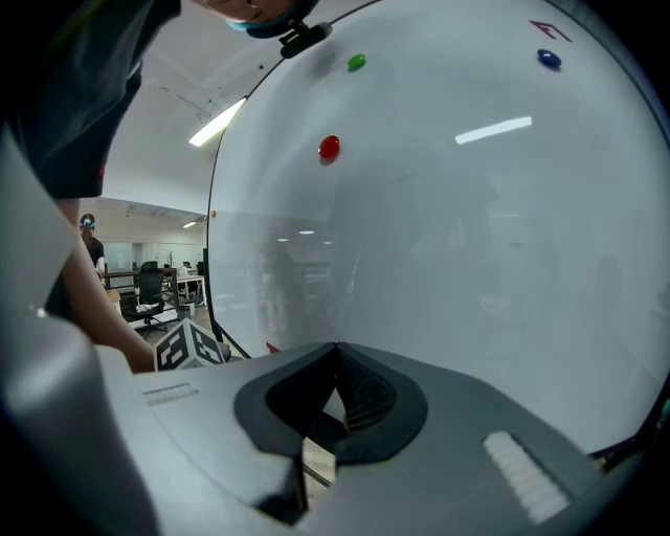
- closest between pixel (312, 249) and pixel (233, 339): Pixel (312, 249).
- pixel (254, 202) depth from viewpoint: 28.9 centimetres.
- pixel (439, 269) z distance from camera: 11.6 centimetres.
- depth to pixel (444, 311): 11.4 centimetres.
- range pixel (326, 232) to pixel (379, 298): 9.5 centimetres.
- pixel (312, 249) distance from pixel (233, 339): 45.6 centimetres.
